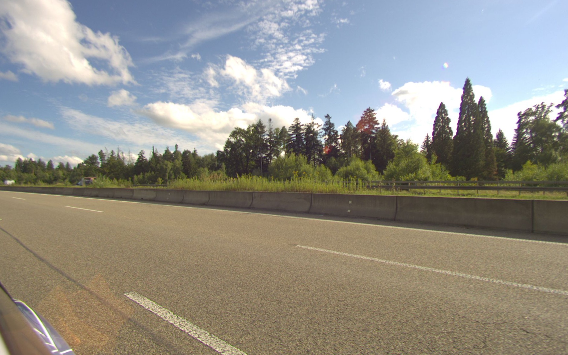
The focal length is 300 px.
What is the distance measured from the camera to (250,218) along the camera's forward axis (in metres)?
11.1

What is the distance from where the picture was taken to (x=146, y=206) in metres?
17.9

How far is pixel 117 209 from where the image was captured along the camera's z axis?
16.0 metres

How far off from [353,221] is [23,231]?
1031cm

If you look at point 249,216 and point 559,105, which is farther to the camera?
point 559,105

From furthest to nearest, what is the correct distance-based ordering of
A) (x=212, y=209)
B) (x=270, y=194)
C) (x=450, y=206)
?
1. (x=212, y=209)
2. (x=270, y=194)
3. (x=450, y=206)

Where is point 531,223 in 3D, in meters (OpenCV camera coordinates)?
(6.34, 1.15, 7.79)

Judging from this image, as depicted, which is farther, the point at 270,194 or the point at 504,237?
the point at 270,194

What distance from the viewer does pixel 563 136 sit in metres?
75.7

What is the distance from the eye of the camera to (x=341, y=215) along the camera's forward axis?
11.3 meters

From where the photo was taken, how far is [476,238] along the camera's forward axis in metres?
7.11

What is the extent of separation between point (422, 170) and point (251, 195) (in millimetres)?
28791

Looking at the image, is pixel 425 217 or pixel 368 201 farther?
pixel 368 201

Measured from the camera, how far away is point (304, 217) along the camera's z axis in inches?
453

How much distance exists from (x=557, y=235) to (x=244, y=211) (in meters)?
10.5

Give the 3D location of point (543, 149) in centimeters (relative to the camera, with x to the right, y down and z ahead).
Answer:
(6791, -723, 7958)

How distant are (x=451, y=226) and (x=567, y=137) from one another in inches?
3690

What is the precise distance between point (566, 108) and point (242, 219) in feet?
309

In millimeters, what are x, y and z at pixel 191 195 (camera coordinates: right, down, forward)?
(-5560, 1050, 18103)

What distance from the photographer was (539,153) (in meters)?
79.0

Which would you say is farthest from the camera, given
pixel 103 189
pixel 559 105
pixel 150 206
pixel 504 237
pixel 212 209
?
pixel 559 105

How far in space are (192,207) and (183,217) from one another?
4.47 metres

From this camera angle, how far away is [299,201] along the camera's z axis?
12.7 metres
